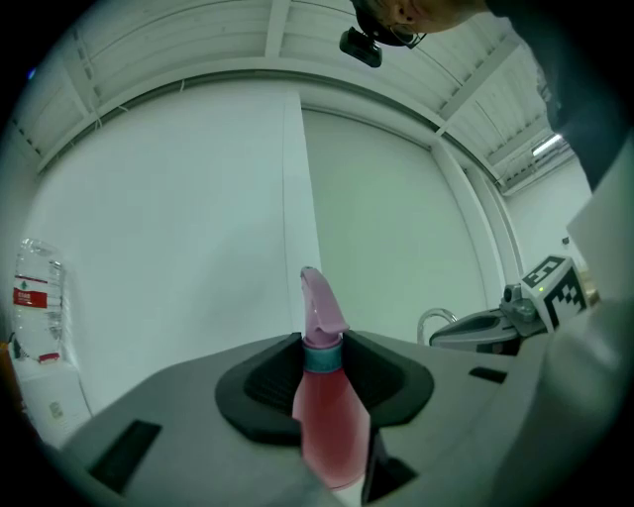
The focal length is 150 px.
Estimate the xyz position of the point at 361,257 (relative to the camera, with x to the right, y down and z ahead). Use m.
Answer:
(0.174, 0.009, 0.610)

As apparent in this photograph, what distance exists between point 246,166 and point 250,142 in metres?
0.156

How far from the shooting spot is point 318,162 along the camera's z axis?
0.725m

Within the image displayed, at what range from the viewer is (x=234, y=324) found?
12.07 inches

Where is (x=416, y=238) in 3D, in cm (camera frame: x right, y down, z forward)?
(55.3, -10.0, 76.1)

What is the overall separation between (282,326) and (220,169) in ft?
1.747

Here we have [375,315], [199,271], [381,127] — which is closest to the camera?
[199,271]

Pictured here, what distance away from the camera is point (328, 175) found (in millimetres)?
711

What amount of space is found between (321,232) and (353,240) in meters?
0.142

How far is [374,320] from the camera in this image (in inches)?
21.33

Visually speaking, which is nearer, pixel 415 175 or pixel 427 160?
pixel 415 175

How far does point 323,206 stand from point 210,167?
1.527 feet

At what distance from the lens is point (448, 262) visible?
31.69 inches

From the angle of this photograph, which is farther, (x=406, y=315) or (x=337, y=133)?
(x=337, y=133)

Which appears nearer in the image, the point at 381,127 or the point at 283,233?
the point at 283,233

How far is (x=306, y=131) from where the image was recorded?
0.810 m

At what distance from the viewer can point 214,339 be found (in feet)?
0.930

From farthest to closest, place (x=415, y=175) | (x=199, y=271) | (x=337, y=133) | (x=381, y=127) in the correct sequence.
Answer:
(x=381, y=127) → (x=415, y=175) → (x=337, y=133) → (x=199, y=271)

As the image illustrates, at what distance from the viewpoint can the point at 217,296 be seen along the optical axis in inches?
12.38

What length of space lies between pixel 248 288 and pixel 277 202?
0.856ft

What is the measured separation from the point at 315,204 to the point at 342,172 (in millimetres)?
299

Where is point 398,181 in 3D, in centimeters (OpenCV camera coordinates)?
(54.0, -50.5, 88.8)

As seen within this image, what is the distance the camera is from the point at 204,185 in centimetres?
38.6
